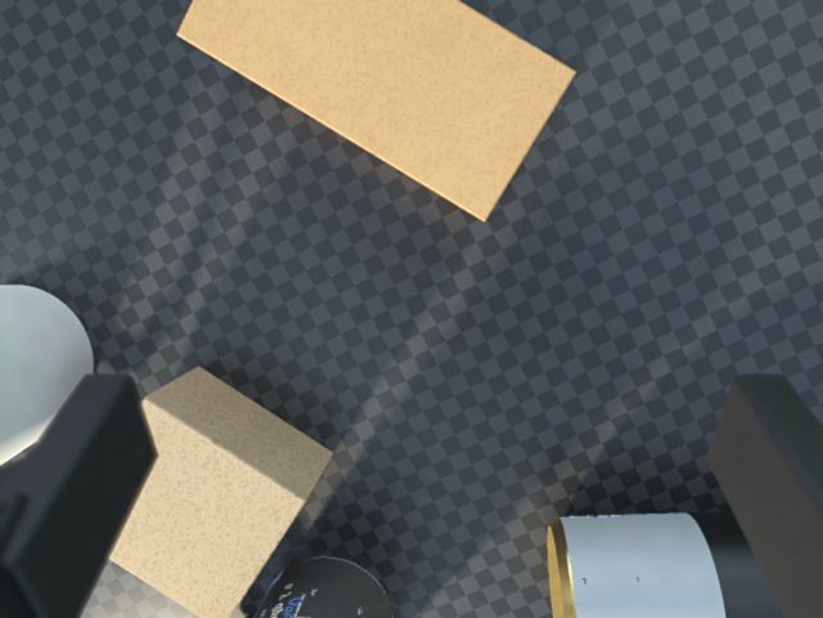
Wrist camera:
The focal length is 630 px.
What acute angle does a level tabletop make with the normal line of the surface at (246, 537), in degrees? 90 deg
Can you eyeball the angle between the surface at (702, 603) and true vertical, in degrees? 62 deg
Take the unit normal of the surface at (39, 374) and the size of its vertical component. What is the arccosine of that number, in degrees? 86 deg
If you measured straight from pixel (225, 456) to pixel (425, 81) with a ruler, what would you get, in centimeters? 18.4 cm
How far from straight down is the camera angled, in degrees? 11 deg
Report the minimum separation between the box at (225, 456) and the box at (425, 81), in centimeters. 14.5 cm
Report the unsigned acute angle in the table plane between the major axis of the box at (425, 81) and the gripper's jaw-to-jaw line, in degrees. 31 deg
